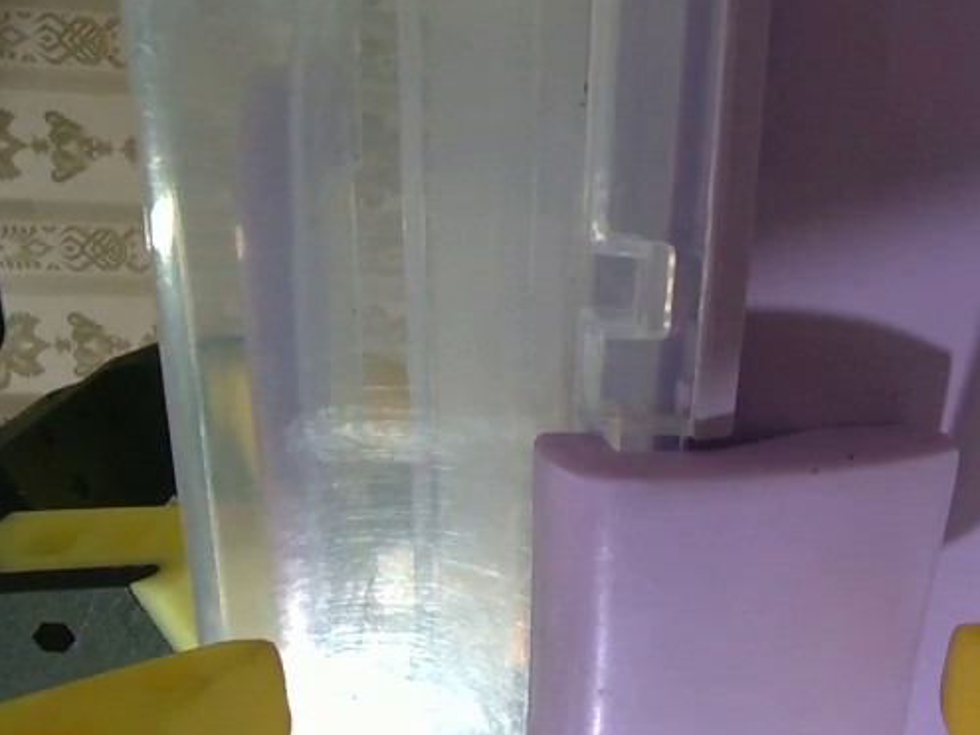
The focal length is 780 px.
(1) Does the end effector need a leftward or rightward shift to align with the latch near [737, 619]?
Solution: Right.
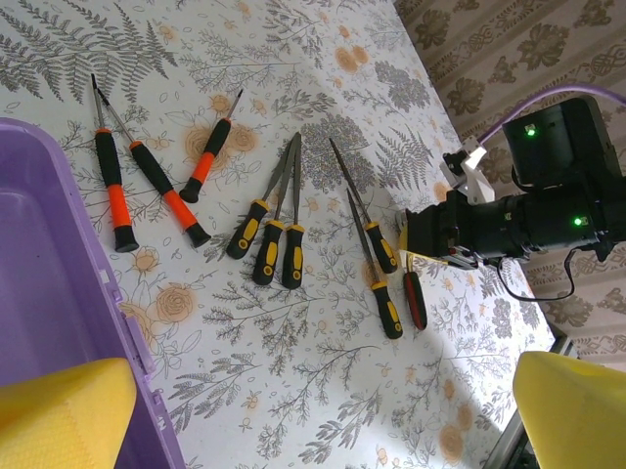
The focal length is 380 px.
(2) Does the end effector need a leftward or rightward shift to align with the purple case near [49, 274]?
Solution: Left.
